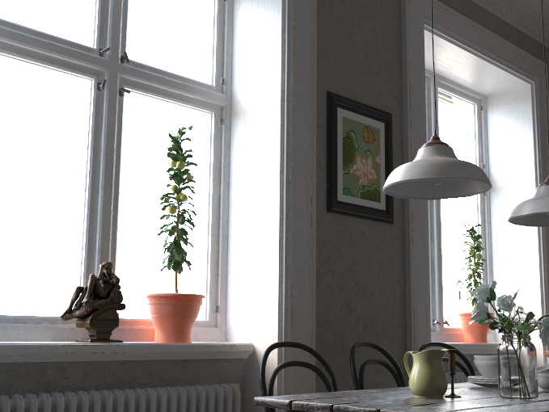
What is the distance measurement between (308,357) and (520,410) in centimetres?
132

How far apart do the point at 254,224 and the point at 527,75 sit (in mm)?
2779

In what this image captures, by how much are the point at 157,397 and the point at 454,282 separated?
9.08m

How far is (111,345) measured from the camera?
2.79 metres

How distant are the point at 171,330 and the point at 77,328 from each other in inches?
15.1

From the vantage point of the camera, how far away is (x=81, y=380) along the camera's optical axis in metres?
2.74

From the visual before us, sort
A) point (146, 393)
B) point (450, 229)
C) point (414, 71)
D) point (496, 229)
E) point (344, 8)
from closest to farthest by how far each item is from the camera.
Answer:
point (146, 393)
point (344, 8)
point (414, 71)
point (496, 229)
point (450, 229)

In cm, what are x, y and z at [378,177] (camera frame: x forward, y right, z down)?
(381, 56, -15)

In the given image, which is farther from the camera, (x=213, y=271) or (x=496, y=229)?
(x=496, y=229)

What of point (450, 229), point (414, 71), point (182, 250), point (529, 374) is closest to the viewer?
point (529, 374)

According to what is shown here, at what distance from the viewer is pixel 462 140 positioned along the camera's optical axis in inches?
472

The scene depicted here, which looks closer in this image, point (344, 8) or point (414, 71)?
point (344, 8)

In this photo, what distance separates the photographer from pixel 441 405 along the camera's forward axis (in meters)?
2.19

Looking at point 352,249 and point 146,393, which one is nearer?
point 146,393

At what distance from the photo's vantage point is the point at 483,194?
209 inches

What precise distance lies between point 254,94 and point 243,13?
461 millimetres

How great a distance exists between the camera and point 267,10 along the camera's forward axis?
11.6 feet

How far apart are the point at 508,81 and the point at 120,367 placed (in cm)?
358

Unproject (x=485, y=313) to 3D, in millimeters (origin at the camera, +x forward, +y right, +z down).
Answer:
(2546, 757, 387)

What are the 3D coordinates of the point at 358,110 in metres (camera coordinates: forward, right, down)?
(3.75, 0.44, -0.50)

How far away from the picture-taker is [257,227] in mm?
3375

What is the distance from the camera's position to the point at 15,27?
9.64ft

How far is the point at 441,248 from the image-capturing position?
189 inches
